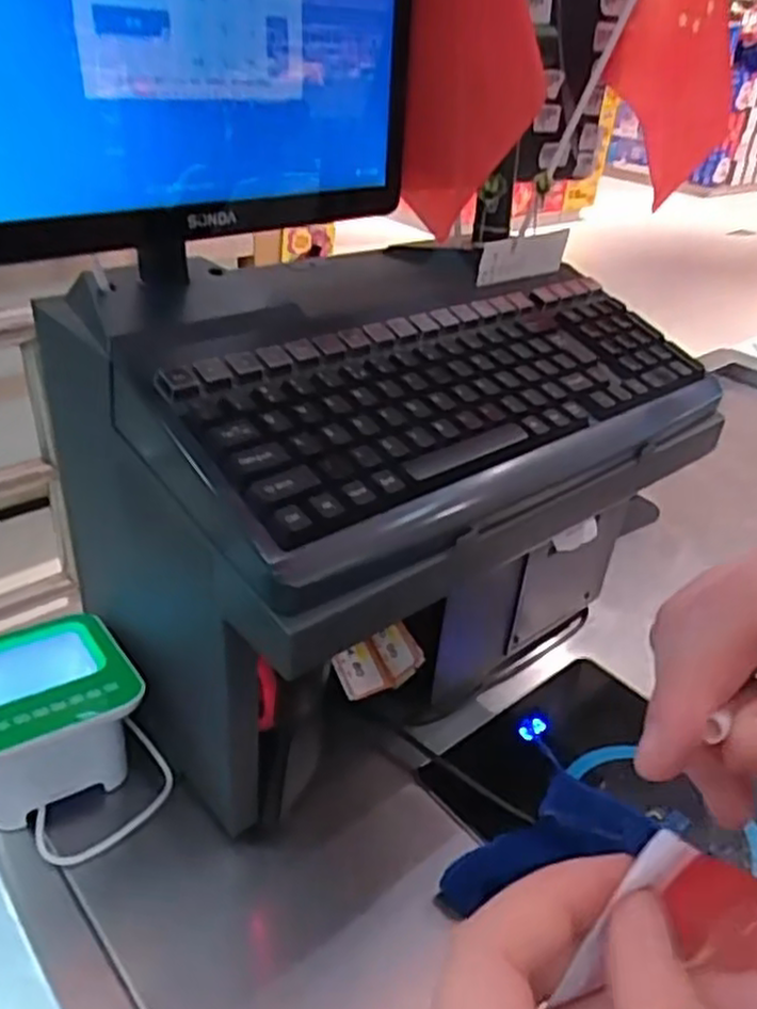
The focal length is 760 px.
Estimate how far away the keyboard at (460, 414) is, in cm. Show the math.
Edge pixels: (195, 475), (700, 364)
Physical size ≈ 31.2 cm
Apparent size = √((700 - 195)² + (475 - 364)²) = 517 px
Depth = focal length × physical size / apparent size = 760 × 31.2 / 517 = 45.9 cm
